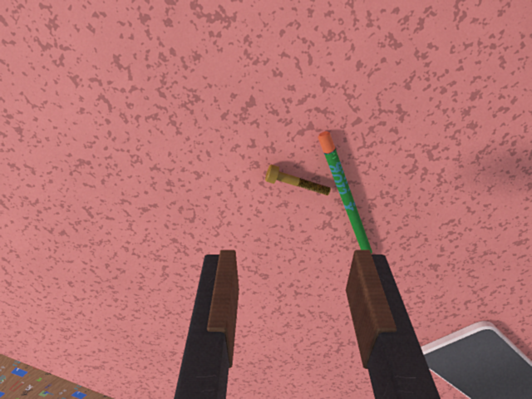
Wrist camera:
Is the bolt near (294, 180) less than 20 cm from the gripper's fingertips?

yes

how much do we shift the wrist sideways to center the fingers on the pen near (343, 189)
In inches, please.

It's 1.5 in to the right.

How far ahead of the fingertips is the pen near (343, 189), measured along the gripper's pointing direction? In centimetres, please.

7.9 cm or so.

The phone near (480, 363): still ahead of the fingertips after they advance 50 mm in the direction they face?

yes

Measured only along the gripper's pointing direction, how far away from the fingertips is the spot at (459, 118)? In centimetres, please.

Approx. 8.7 cm.

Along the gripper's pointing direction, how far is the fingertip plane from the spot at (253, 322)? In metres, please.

0.080 m more.

